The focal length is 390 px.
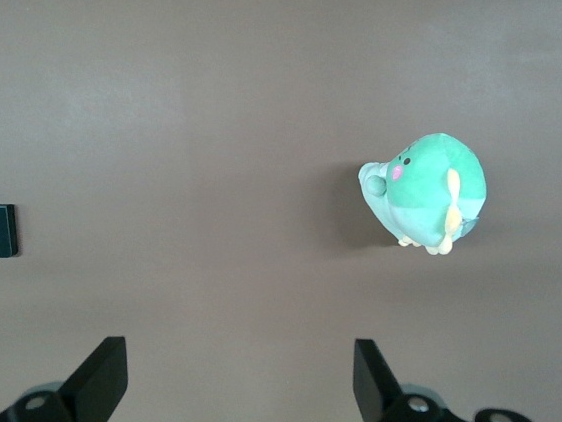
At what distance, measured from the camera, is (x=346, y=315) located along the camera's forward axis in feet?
2.022

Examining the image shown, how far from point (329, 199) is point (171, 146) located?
251mm

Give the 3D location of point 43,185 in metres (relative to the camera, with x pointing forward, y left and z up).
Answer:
(0.588, 0.371, 0.040)

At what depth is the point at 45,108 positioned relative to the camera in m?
0.569

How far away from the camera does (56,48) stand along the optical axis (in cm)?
55.5

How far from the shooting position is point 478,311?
0.612 metres

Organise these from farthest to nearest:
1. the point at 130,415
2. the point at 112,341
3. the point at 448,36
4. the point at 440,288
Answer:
the point at 130,415 > the point at 440,288 > the point at 448,36 > the point at 112,341

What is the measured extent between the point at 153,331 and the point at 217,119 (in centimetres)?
35.5

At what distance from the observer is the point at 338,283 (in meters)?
0.608

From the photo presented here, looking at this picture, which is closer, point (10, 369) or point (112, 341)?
point (112, 341)

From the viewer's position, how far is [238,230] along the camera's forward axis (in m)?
0.597

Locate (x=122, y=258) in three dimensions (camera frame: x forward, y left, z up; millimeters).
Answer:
(605, 252, -75)

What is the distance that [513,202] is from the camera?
1.919 feet

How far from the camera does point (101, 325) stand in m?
0.624

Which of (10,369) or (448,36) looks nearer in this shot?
(448,36)

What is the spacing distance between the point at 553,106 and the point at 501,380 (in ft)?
1.412

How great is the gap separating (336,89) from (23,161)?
1.608 ft

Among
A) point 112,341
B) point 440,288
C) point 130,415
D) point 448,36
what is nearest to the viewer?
point 112,341

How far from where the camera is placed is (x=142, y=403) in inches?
25.40

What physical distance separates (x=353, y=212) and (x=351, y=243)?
0.048 meters

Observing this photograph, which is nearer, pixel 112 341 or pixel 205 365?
pixel 112 341

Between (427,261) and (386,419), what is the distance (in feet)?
1.761

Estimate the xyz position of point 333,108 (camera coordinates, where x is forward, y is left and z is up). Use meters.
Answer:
(0.566, -0.076, 0.150)
